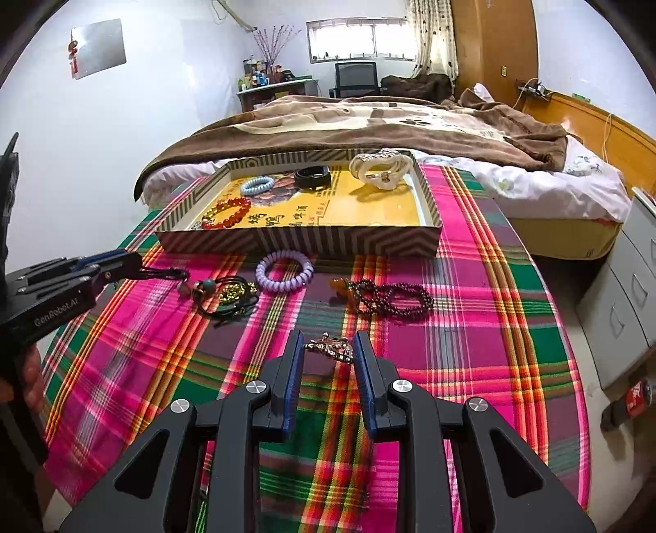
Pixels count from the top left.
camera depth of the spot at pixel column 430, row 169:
38.2 centimeters.
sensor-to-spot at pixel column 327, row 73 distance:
207.0 centimeters.
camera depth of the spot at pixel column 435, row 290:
20.0 centimeters.
